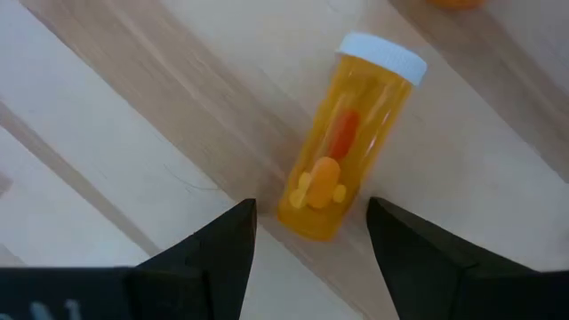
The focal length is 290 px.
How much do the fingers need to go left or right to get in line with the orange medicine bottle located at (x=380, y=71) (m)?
0.016 m to the right

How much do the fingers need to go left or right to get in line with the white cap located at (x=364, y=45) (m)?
0.012 m to the right

